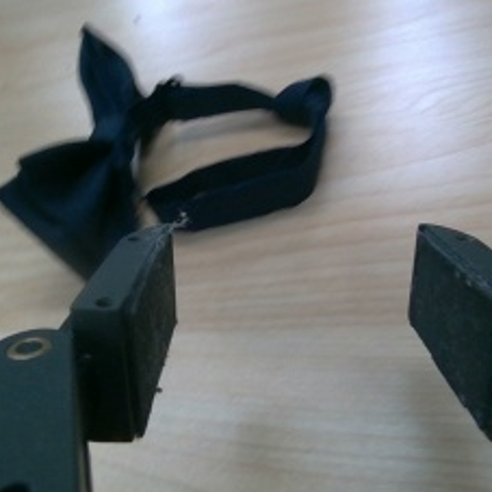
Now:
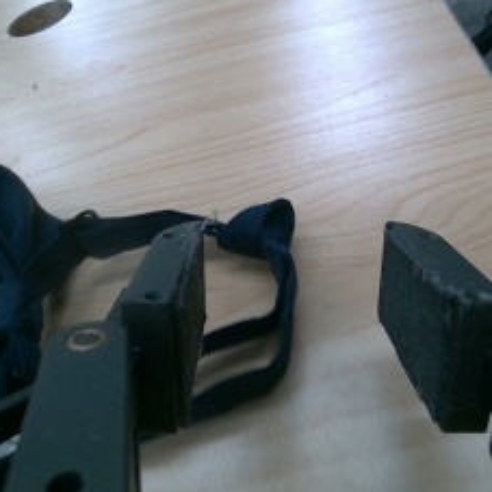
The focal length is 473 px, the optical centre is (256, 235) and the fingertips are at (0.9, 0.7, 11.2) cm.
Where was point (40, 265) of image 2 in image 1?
[136, 112]
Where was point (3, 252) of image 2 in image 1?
[111, 97]
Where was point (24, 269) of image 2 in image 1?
[126, 110]
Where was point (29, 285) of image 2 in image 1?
[128, 120]
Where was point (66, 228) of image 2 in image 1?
[158, 88]
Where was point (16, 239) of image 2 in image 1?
[121, 91]
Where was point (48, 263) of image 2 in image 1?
[142, 113]
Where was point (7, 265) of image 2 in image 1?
[113, 107]
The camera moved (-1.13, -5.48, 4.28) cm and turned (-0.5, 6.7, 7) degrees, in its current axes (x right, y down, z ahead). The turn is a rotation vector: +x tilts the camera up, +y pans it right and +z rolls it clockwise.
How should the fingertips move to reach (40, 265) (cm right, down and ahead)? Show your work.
In image 1: (136, 112)
Lens distortion: small
Without the rotation = (136, 112) rotated by (0.5, -6.7, -7) degrees = (60, 122)
Parallax in y = 122 - 265 = -143 px
Pixels from centre = 122 - 235 = -113 px
Depth = (focal length * move down - pixels from centre * move ahead) / parallax = (473 * (-5.48) - (-113) * 4.28) / (-143) = (-2592.04 - (-483.64)) / (-143) = -2108.4 / (-143) = 14.7 cm
Right of the camera = (x - centre x) * depth / focal length = (40 - 256) * 14.7 / 473 = -6.7 cm
Down from the camera = (y - centre y) * depth / focal length = (265 - 235) * 14.7 / 473 = 0.9 cm
From the fingertips = (right, down, depth) - fingertips = (-6.7, 0.9, 14.7) - (0.9, 0.7, 11.2) = (-7.6, 0.2, 3.5) cm
Between the fingers? no
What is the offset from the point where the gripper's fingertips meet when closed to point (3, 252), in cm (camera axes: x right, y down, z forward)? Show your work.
In image 1: (111, 97)
Lens distortion: small
Without the rotation = (111, 97) rotated by (0.5, -6.7, -7) degrees = (30, 109)
Parallax in y = 109 - 252 = -143 px
Pixels from centre = 109 - 235 = -126 px
Depth = (focal length * move down - pixels from centre * move ahead) / parallax = (473 * (-5.48) - (-126) * 4.28) / (-143) = (-2592.04 - (-539.28)) / (-143) = -2052.76 / (-143) = 14.4 cm
Right of the camera = (x - centre x) * depth / focal length = (3 - 256) * 14.4 / 473 = -7.7 cm
Down from the camera = (y - centre y) * depth / focal length = (252 - 235) * 14.4 / 473 = 0.5 cm
From the fingertips = (right, down, depth) - fingertips = (-7.7, 0.5, 14.4) - (0.9, 0.7, 11.2) = (-8.6, -0.2, 3.2) cm
Between the fingers? no
